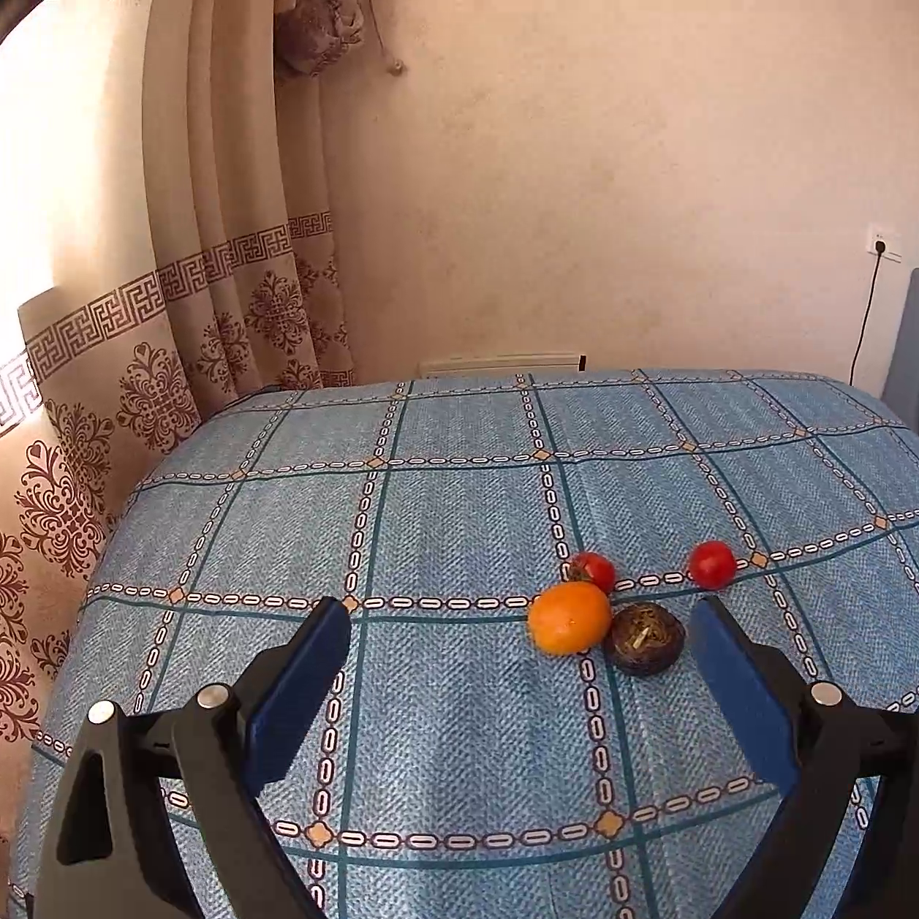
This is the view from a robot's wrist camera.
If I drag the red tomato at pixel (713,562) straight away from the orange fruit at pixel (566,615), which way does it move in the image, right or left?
right
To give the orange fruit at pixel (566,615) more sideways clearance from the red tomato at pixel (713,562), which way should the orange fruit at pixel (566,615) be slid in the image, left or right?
left
